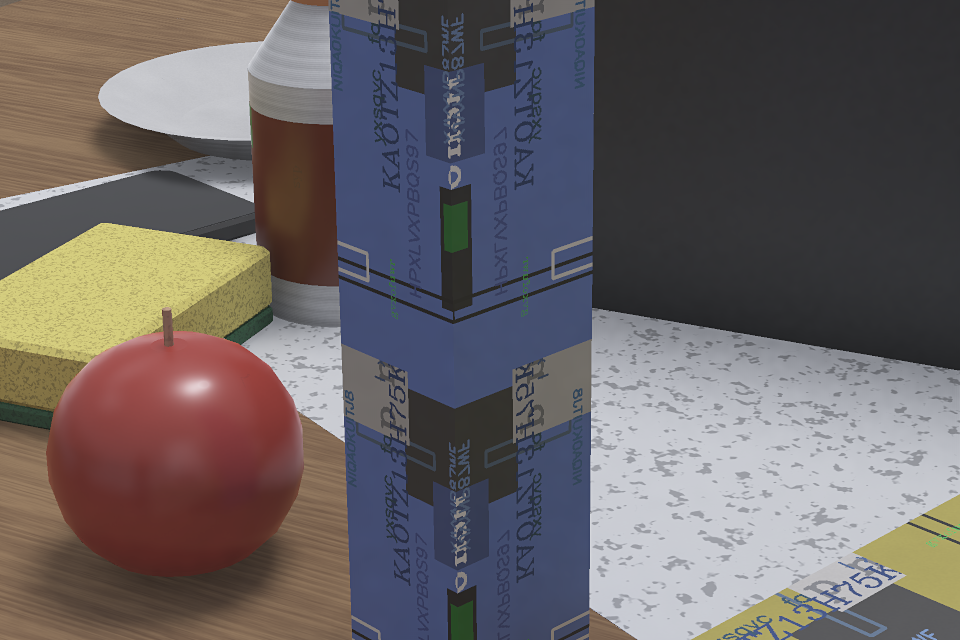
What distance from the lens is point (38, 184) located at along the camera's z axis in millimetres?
905

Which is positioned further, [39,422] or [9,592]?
[39,422]

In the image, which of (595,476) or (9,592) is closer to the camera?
(9,592)

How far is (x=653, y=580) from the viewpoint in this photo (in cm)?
59.3

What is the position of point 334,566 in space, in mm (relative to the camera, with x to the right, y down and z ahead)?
(-39, 67, 603)

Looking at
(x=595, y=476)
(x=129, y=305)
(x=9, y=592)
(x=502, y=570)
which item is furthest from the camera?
(x=129, y=305)

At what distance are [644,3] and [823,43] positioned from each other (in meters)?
0.06

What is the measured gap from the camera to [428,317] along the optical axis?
1.616 feet

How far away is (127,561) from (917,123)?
0.937ft

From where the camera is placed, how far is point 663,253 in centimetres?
75.4

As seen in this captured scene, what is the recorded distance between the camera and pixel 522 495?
518 millimetres

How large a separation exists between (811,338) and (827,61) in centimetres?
9.5

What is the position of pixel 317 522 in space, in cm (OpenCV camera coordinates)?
(-4.6, 5.7, 62.7)

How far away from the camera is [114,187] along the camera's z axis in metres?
0.87

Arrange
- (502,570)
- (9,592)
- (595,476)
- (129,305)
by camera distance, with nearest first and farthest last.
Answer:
(502,570), (9,592), (595,476), (129,305)

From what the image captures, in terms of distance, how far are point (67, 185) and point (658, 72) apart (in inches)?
11.20

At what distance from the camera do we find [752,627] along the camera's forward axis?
0.49 metres

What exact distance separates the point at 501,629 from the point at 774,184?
249 mm

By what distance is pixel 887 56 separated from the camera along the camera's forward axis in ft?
2.28

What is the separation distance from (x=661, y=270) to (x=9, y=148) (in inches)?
13.01

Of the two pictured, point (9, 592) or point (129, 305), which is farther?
point (129, 305)

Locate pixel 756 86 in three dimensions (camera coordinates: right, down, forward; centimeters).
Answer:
(8.9, -7.5, 71.7)

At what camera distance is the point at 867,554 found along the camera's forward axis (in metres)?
0.52
